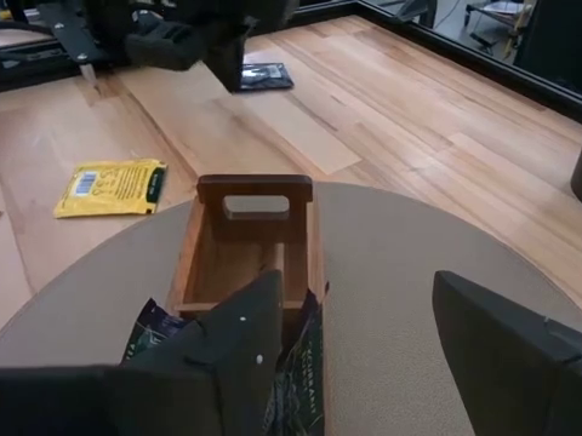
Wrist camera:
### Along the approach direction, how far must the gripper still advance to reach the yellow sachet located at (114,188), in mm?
207 mm

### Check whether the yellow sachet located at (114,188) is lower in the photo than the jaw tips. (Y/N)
N

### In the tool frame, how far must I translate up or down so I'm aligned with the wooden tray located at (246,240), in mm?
Down by 52 mm

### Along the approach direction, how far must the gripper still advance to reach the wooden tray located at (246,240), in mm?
151 mm

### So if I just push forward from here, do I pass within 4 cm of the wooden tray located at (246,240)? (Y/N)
N

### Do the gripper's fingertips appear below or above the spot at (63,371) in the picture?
Above

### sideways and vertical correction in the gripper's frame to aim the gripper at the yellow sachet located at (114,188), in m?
Left by 0.18 m, then down by 0.03 m

